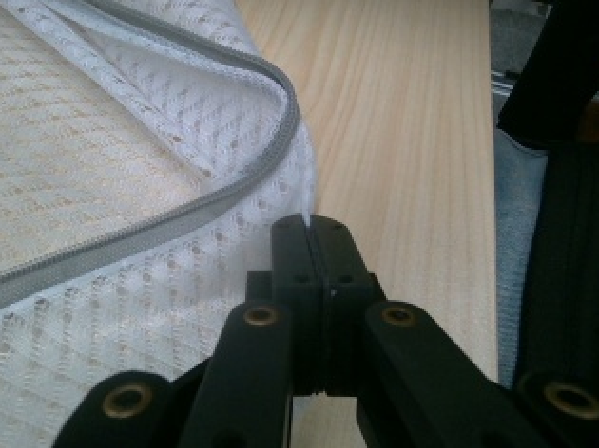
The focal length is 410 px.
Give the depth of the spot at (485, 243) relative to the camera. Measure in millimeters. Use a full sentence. The spot at (485, 243) lies at roughly 132 millimeters from the camera.
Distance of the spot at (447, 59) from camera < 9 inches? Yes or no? Yes.
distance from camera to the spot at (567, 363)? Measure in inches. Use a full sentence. From where the picture was taken, the spot at (567, 363) is about 6.0 inches away.
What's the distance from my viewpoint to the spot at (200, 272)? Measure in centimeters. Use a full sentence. Relative to the camera, the spot at (200, 272) sits at a depth of 9.6 centimeters.
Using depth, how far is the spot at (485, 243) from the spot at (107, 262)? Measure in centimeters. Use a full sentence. Measured in 3D, the distance from the spot at (485, 243) to the spot at (107, 262) is 10.9 centimeters.
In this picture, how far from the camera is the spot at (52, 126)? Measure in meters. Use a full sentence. Relative to the camera, the spot at (52, 126) sits at a depth of 0.112 meters.
